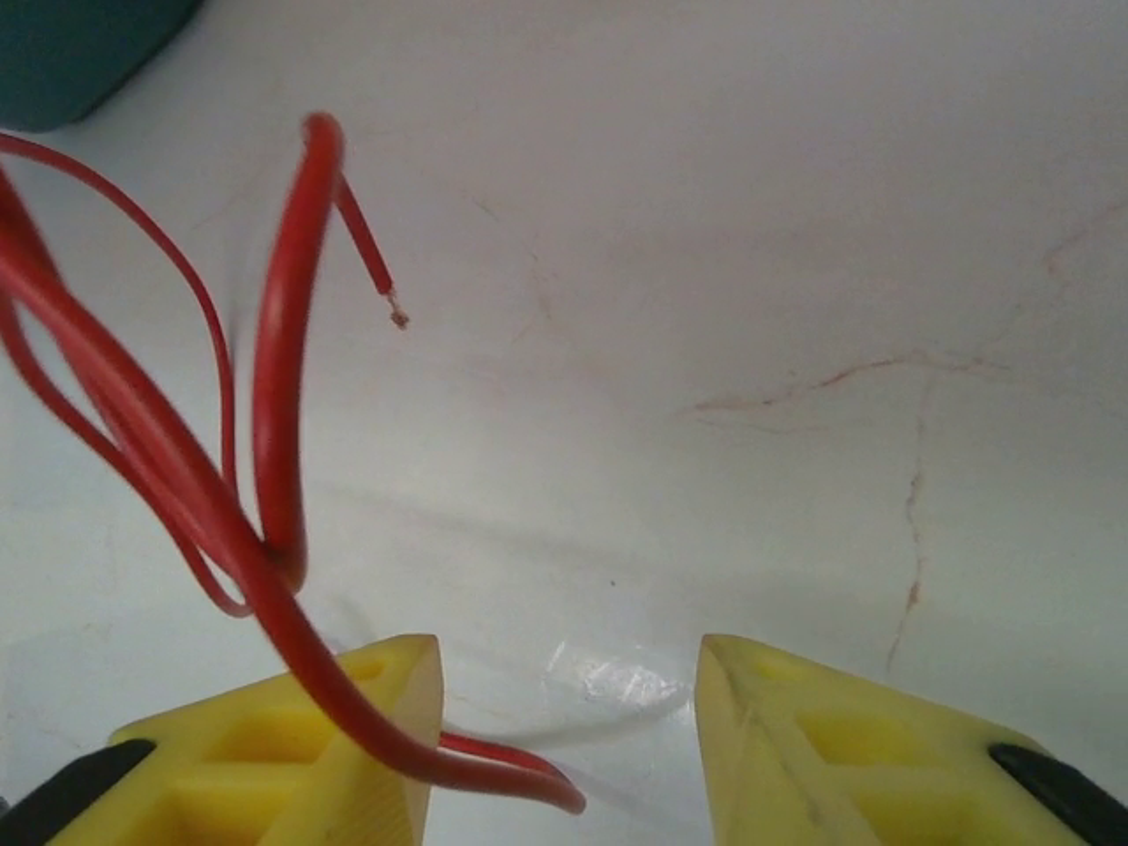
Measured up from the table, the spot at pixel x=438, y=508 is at 0.0 cm.
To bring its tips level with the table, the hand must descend 3.5 cm.
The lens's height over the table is 11.3 cm.
